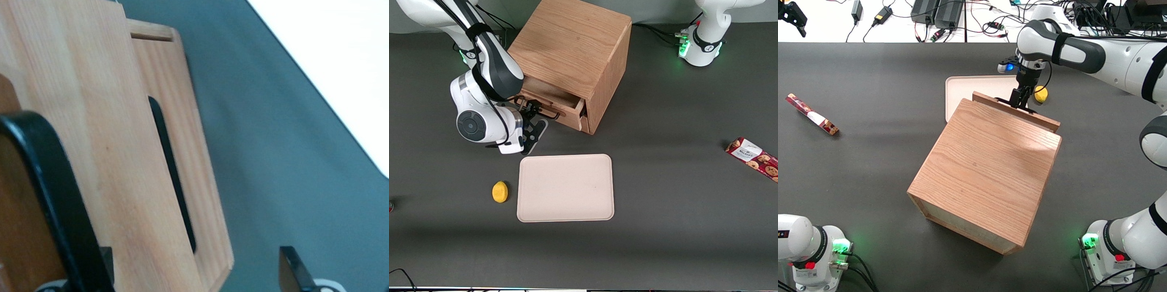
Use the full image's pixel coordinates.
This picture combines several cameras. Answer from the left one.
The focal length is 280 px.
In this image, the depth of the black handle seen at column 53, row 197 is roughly 100mm.
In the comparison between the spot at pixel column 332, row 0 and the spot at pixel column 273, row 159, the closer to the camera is the spot at pixel column 332, row 0.
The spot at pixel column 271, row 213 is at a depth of 367mm.
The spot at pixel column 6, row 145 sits 124mm from the camera.
